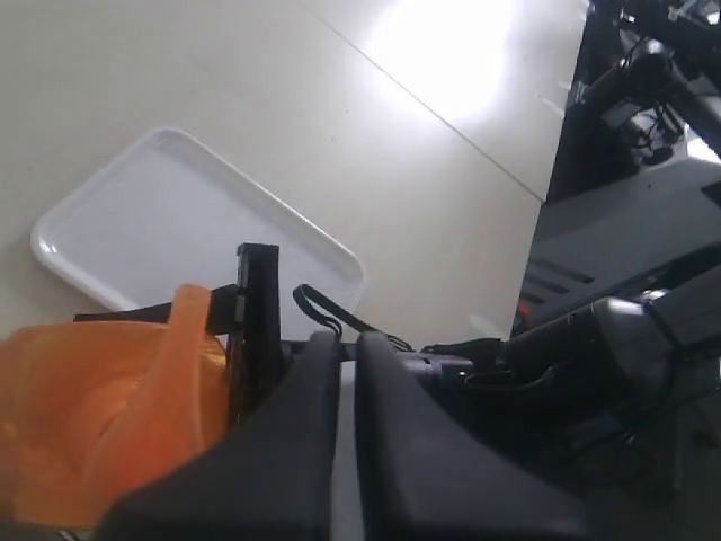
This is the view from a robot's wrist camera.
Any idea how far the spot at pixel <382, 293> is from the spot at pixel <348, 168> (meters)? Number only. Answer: 0.162
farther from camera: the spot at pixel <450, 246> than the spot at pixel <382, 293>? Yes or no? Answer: yes
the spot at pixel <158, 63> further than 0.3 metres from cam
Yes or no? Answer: yes
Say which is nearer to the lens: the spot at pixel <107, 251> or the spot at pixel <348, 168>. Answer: spot at pixel <107, 251>
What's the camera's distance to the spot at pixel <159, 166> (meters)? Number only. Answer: 0.523
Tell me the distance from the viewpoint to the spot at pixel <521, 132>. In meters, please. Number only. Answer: 0.880
